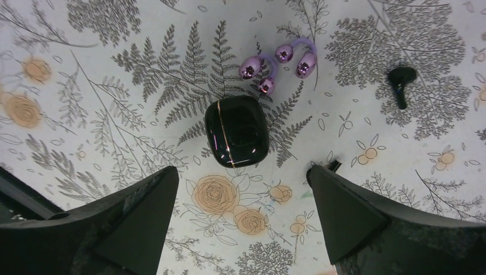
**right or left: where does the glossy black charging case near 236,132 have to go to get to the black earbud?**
right

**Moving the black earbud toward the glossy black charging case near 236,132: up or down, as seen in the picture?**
down

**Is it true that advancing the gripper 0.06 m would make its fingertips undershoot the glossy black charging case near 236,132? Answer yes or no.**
no

